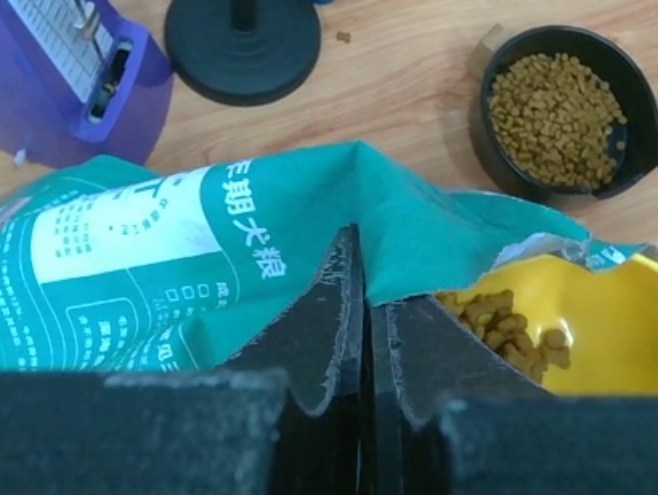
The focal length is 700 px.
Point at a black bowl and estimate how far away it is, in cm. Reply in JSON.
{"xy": [642, 118], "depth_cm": 48.4}
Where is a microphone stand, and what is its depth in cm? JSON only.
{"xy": [241, 45], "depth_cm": 48.0}
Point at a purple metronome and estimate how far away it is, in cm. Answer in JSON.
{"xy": [45, 29], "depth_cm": 33.5}
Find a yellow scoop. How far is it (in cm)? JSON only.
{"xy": [621, 325], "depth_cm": 20.6}
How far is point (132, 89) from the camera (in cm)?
41.0
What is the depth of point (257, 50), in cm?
48.1
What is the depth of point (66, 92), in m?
0.372
